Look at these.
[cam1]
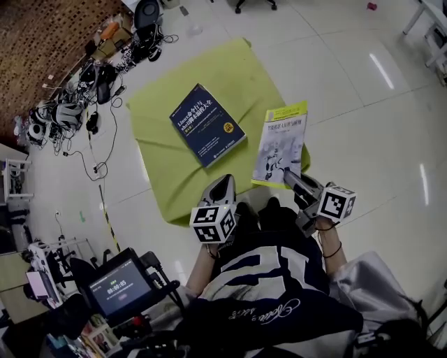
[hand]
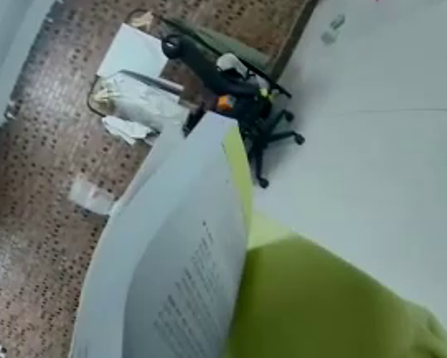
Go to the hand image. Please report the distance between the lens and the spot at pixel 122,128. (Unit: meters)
2.10
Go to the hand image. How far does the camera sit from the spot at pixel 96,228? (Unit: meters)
2.51
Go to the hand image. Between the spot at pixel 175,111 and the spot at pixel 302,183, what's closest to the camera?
spot at pixel 302,183
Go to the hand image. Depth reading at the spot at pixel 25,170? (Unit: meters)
2.21
